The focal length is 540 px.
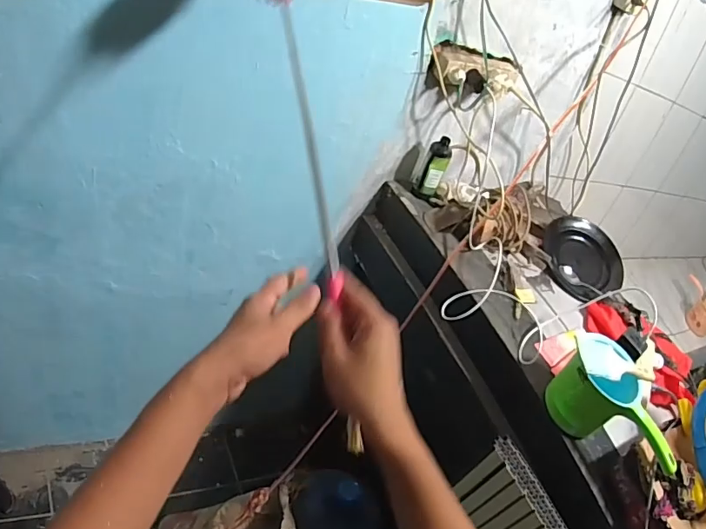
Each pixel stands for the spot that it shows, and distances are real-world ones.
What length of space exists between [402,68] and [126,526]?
0.926 meters

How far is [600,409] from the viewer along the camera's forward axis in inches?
29.32

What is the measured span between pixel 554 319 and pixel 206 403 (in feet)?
2.568

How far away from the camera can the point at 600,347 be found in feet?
2.543

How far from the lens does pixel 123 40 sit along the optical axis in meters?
0.748

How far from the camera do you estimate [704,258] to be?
7.399 feet

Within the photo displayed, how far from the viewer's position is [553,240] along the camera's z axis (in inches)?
45.30

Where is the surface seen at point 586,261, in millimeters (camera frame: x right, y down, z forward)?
(534, -22, 1144)

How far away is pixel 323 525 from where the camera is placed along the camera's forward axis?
120.6cm

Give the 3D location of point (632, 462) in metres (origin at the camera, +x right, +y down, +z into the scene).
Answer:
(0.456, 0.287, 0.724)

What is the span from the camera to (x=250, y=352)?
408 mm

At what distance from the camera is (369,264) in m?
1.225

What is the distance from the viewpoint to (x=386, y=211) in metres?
1.198

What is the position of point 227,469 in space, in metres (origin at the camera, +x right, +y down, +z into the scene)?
(-0.379, 0.630, 1.533)

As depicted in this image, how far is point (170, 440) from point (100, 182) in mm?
694
